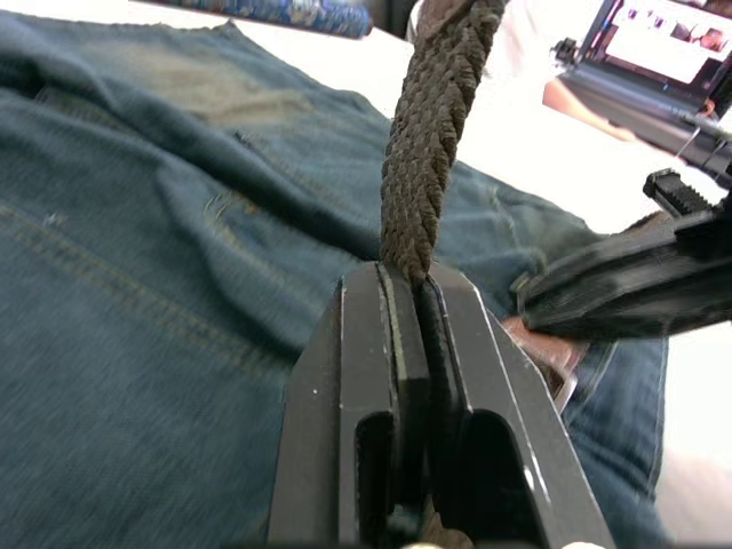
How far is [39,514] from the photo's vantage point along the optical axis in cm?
10.7

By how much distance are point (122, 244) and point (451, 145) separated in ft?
0.505

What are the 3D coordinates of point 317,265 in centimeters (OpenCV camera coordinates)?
(-2.1, -0.3, 20.1)

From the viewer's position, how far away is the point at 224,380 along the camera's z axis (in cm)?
14.7

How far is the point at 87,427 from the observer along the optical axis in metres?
0.125

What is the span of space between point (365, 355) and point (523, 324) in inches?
4.76

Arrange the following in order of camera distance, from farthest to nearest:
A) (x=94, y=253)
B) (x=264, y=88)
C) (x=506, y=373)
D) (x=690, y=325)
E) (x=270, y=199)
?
(x=264, y=88), (x=270, y=199), (x=94, y=253), (x=690, y=325), (x=506, y=373)

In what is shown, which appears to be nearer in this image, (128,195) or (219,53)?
(128,195)

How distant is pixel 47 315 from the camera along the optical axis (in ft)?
0.487

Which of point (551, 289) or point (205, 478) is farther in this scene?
point (551, 289)

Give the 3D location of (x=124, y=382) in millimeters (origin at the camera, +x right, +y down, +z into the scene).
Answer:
(-75, 34, 138)

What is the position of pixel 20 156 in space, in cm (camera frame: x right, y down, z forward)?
(-14.6, -5.0, 18.7)

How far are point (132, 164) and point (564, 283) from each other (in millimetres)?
192

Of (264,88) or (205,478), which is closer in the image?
(205,478)

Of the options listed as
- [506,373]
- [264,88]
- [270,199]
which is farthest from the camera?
[264,88]

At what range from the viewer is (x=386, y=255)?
0.093m

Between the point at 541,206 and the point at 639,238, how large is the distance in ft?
0.578

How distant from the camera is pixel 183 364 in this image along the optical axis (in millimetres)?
148

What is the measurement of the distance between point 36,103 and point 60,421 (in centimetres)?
19.2

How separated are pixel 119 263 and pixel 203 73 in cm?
26.1

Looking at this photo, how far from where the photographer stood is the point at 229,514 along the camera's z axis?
0.390ft

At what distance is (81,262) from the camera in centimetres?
16.8

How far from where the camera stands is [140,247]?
17.9 centimetres
